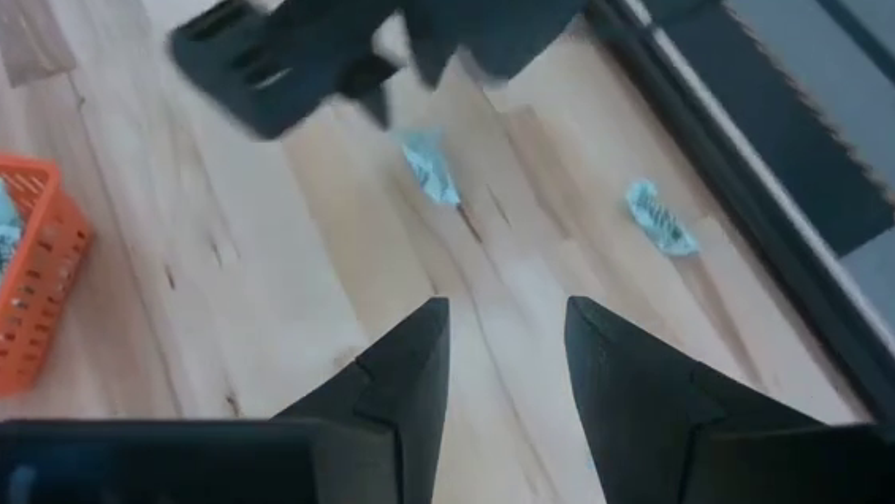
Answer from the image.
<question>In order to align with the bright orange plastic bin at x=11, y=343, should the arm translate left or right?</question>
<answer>My answer: left.</answer>
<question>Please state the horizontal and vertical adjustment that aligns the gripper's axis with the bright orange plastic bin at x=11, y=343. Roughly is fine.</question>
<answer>Shift 21 centimeters left and 7 centimeters down.</answer>
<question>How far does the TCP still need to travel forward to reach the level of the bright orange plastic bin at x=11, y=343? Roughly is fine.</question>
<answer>Roughly 10 centimeters.</answer>
